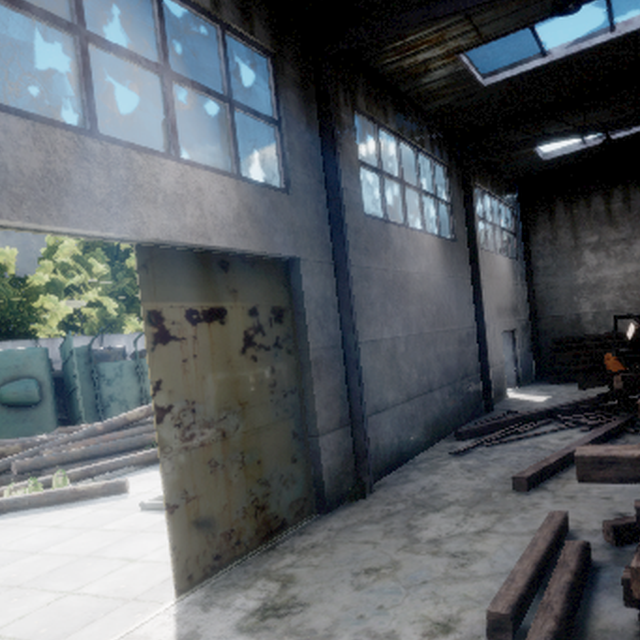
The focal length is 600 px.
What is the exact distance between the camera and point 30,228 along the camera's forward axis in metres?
5.77

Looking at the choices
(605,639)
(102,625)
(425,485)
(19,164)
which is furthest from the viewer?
(425,485)

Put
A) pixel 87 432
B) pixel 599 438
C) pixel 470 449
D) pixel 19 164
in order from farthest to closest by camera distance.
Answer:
1. pixel 87 432
2. pixel 470 449
3. pixel 599 438
4. pixel 19 164

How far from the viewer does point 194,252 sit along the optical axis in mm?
7567

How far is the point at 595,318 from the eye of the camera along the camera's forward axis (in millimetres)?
22492

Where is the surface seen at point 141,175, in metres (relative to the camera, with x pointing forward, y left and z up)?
(6.70, 1.79, 1.48)

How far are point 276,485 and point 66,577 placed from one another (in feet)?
9.52

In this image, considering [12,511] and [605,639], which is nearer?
[605,639]

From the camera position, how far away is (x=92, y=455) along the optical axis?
1555cm

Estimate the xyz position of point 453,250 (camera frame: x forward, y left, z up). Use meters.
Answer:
(15.64, -3.60, 1.81)

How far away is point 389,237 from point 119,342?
18718 mm

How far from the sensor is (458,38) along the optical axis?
454 inches

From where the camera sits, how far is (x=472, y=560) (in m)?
6.48

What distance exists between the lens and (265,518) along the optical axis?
26.7ft

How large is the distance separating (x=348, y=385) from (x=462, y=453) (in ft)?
11.5

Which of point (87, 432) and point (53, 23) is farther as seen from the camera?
point (87, 432)

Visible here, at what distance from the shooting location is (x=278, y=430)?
28.2 feet

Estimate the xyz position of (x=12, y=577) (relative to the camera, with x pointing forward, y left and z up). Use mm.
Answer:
(8604, 4042, -3485)

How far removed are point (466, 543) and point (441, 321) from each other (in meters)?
7.89

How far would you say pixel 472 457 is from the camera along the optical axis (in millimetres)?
11447

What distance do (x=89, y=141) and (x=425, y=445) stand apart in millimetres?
8981

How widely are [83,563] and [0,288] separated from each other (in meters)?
19.2

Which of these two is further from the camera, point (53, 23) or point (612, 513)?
point (612, 513)
